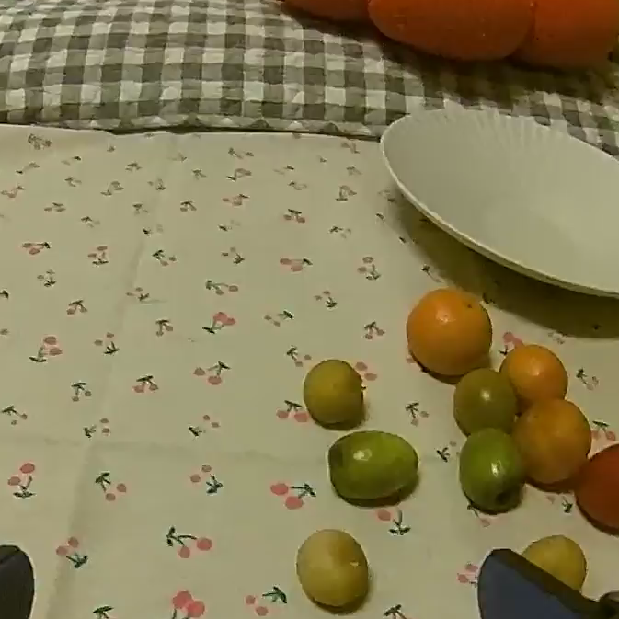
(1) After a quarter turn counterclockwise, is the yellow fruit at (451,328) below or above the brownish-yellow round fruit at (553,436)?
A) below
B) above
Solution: A)
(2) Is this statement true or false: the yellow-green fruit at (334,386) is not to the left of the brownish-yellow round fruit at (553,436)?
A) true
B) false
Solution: B)
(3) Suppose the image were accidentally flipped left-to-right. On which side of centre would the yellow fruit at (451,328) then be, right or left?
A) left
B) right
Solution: A)
